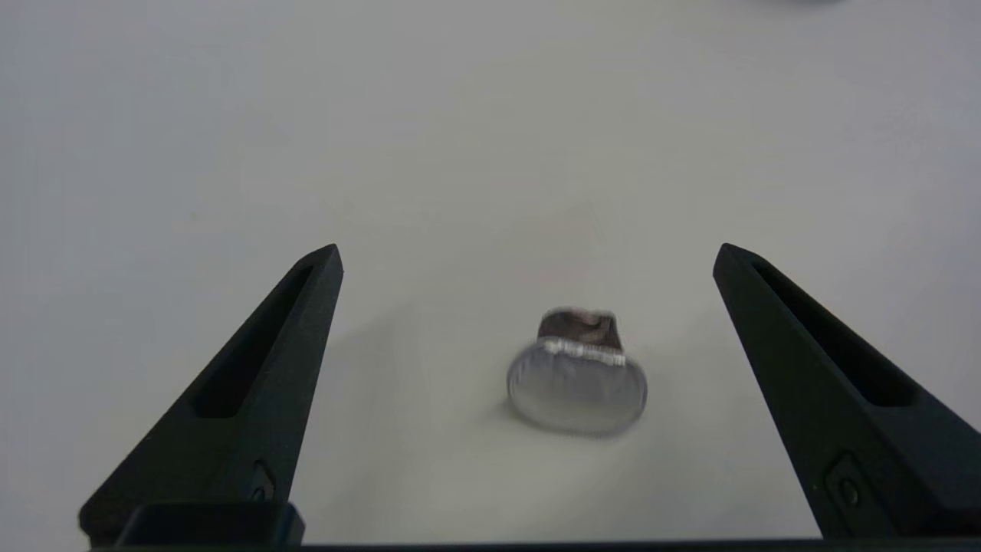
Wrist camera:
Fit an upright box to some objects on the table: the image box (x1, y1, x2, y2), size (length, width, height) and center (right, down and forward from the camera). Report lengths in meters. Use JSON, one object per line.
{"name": "silver metal knob", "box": [507, 308, 647, 436], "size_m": [0.034, 0.032, 0.029], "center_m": [0.022, 0.026, 0.135]}

